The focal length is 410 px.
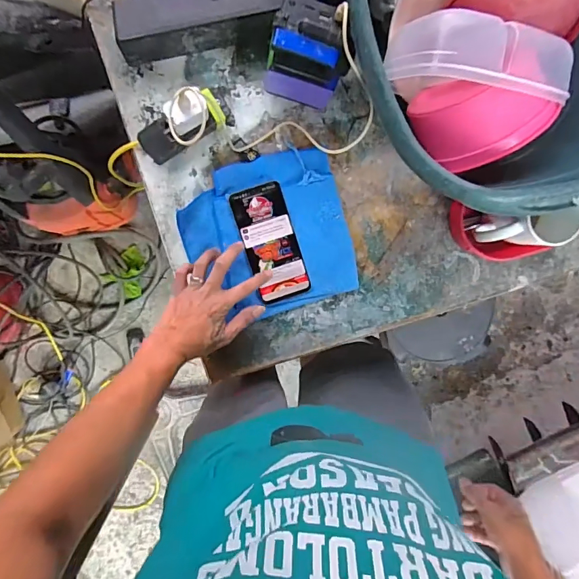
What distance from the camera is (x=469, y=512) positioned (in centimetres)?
62.9

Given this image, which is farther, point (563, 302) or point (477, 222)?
point (563, 302)

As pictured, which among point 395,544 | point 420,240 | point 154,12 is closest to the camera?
point 395,544

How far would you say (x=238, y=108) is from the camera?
584 mm

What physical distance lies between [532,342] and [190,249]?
1.369 meters

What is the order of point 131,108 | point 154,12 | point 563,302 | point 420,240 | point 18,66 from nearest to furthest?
point 154,12 < point 131,108 < point 420,240 < point 18,66 < point 563,302

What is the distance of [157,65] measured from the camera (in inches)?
22.04

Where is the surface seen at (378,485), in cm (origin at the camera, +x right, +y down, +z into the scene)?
(6.9, 15.3, 33.0)

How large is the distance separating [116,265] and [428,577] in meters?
1.219

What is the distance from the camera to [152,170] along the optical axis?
56.8 centimetres

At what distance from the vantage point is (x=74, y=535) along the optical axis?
323 millimetres

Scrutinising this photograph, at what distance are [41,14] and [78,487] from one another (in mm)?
653

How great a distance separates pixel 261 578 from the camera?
241 millimetres

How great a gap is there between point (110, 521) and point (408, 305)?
1360 mm

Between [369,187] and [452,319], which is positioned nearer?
[369,187]

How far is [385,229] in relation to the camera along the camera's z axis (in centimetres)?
63.2

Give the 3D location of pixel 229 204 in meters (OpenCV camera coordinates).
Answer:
(-0.085, -0.121, 0.577)

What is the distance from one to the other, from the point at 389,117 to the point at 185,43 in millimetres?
286

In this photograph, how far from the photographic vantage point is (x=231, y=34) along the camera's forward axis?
0.543 metres

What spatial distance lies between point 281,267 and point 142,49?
0.338m

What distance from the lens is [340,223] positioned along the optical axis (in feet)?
1.960

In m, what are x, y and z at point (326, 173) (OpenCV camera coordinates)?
(0.051, -0.168, 0.595)
